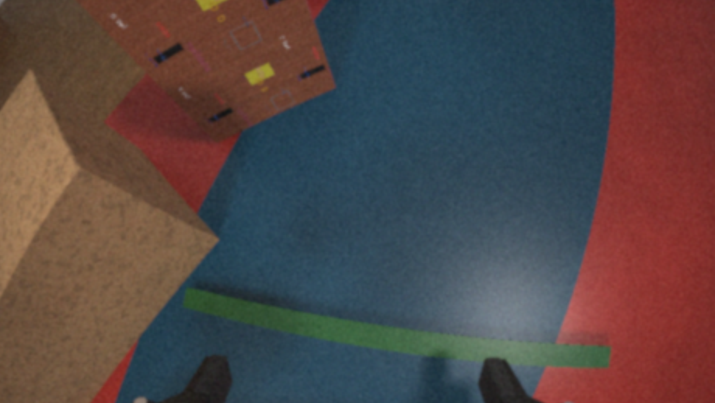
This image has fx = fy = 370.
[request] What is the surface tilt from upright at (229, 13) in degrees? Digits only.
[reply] 0
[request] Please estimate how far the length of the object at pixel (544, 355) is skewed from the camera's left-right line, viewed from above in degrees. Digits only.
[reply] 9
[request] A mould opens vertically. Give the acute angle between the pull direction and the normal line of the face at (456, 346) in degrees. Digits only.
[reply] 0
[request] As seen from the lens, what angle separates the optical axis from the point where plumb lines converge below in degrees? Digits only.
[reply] 20
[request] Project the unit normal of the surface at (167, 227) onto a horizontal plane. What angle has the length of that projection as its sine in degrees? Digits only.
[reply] 90
